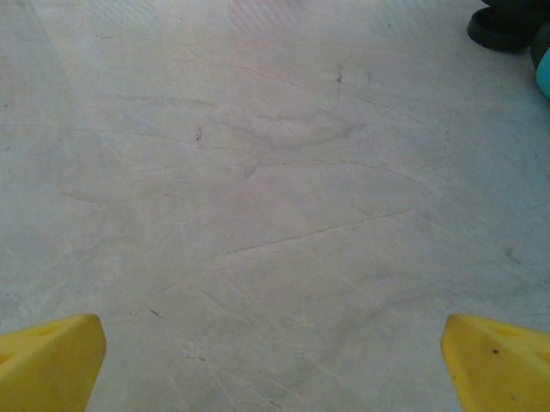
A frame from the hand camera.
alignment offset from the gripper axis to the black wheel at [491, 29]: 7.4 inches to the right / 3.3 inches up.
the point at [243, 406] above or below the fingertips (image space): Below.
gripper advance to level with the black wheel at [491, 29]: 9.9 inches.
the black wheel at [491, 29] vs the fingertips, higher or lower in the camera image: Higher.
